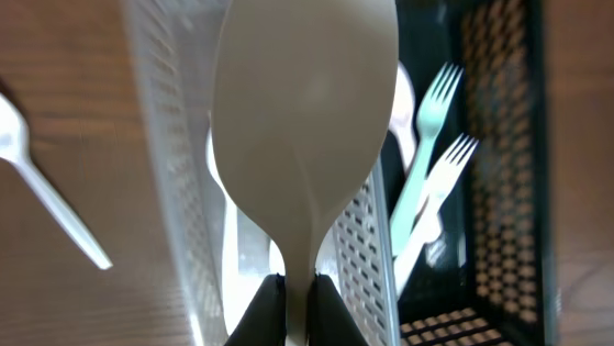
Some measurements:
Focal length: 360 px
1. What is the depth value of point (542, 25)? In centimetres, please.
Roughly 23.6 cm from the viewpoint.
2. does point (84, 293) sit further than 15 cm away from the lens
yes
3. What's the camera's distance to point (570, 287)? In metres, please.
0.378 m, roughly.
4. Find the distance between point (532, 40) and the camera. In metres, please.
Its depth is about 0.238 m.
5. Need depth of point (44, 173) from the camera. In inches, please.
10.0 in.
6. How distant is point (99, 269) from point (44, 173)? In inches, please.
They're about 3.3 in apart.
